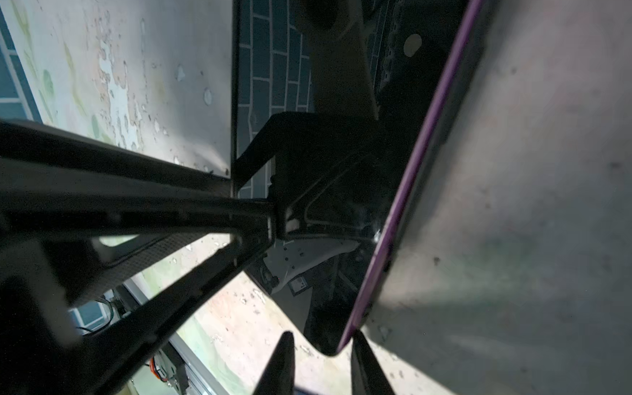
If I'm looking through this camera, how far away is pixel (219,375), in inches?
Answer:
About 8.8 in.
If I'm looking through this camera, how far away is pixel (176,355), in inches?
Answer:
About 11.2 in.
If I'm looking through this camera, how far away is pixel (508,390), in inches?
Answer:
About 2.8 in.
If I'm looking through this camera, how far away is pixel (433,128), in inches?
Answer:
About 2.5 in.
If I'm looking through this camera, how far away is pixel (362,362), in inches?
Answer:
About 2.9 in.
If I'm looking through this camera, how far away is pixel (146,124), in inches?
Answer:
About 6.5 in.
